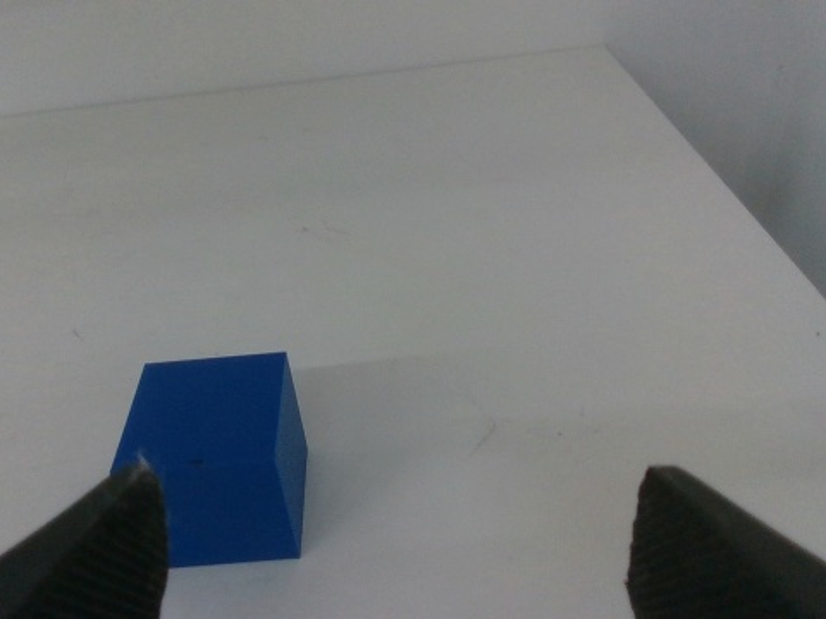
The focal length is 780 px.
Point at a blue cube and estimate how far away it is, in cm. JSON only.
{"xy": [212, 430], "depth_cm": 25.0}
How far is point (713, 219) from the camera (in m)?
0.407
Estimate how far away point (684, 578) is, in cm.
10.2
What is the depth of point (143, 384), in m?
0.273
